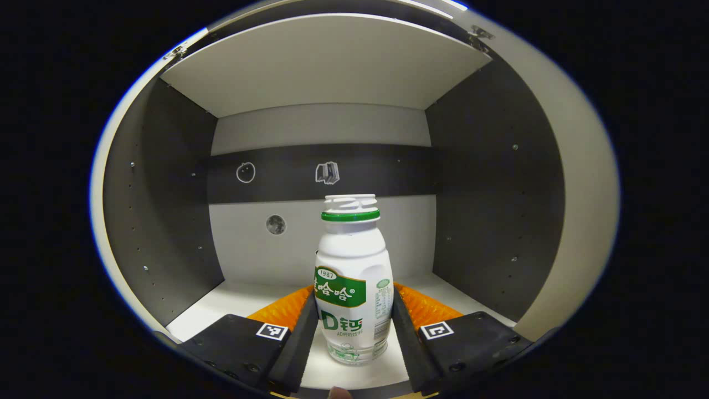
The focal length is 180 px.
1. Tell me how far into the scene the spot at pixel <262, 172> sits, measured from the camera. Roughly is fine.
32 centimeters
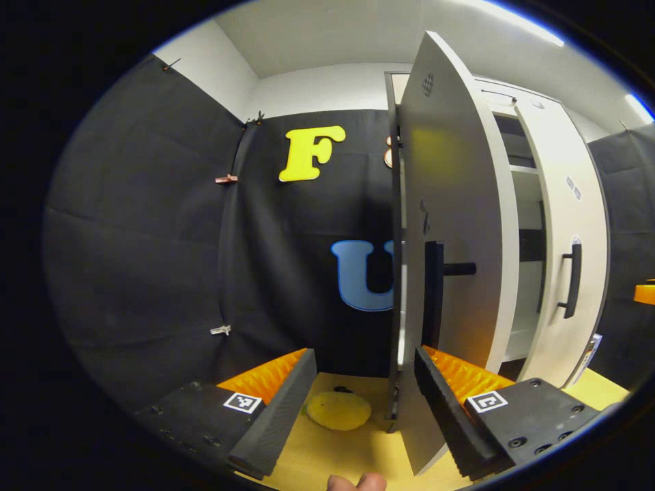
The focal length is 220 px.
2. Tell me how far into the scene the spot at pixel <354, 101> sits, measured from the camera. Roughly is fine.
94 centimeters
